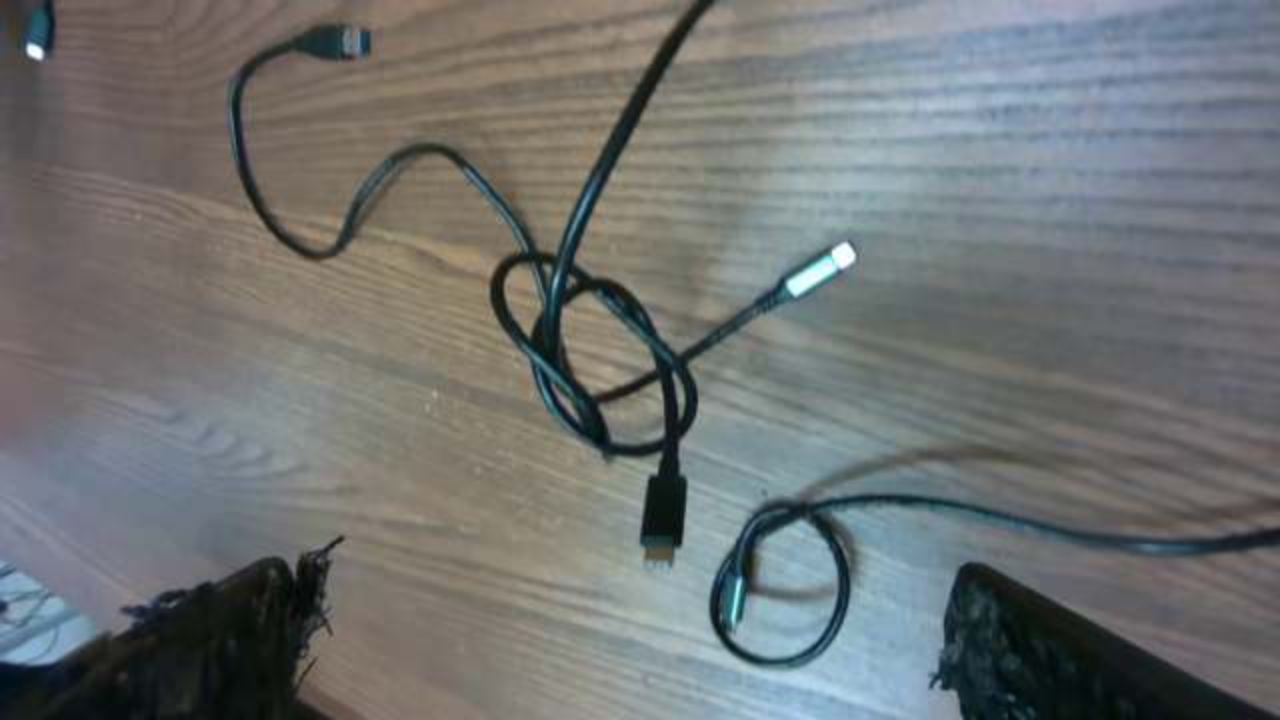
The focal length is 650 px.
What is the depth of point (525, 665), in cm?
37.5
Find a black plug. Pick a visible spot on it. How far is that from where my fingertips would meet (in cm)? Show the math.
Where the fingertips would meet: pixel (633, 595), depth ~ 9.5 cm
Black plug: pixel (669, 487), depth ~ 19.7 cm
Forward = object depth - fingertip depth = 19.7 - 9.5 = 10.2 cm
Right of the fingertips ~ 1.1 cm
Down from the fingertips ~ 0.5 cm
Straight-line distance = sqrt(forward**2 + right**2 + down**2) = sqrt(10.2**2 + 1.1**2 + 0.5**2) = 10.3 cm
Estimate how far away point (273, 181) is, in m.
0.377
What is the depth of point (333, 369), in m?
0.390
